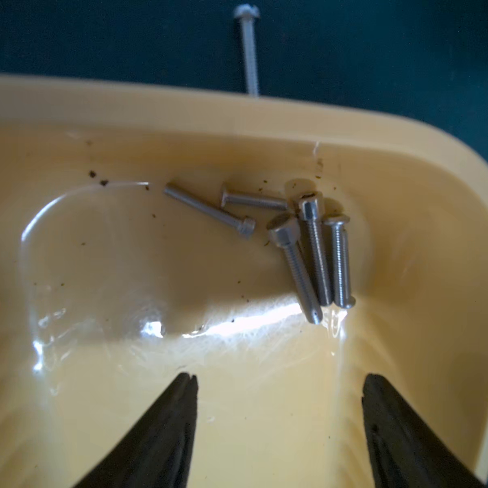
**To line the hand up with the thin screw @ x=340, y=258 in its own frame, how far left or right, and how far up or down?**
You'd move 0.025 m to the right and 0.027 m up.

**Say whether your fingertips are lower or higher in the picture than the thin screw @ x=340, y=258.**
The fingertips are lower in the picture.

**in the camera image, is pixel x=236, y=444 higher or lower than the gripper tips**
In the camera image, pixel x=236, y=444 appears lower than the gripper tips.

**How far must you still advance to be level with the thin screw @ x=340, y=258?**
Looks like 0.039 m.

